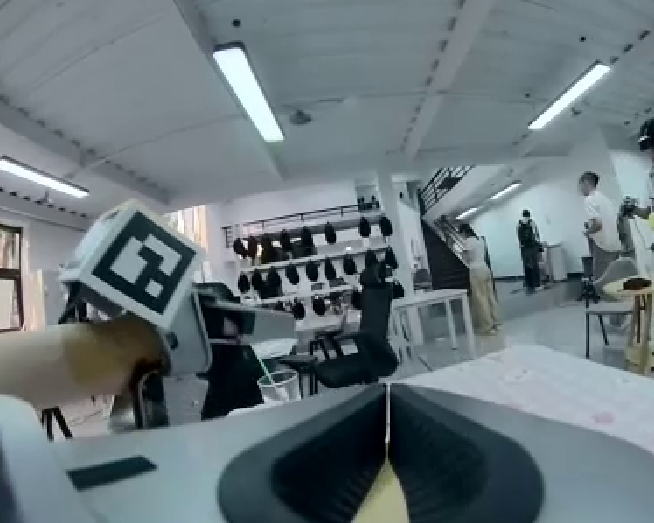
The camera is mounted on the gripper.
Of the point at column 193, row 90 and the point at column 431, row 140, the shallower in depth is the point at column 193, row 90.
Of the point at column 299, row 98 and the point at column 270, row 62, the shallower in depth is the point at column 270, row 62.
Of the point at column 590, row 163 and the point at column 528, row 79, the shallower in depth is the point at column 528, row 79.
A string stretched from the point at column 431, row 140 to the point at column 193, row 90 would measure 3.15 metres.
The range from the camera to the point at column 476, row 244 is 3.26 metres.
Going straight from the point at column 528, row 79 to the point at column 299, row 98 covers 2.59 metres.
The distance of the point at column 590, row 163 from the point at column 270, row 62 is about 5.02 metres.
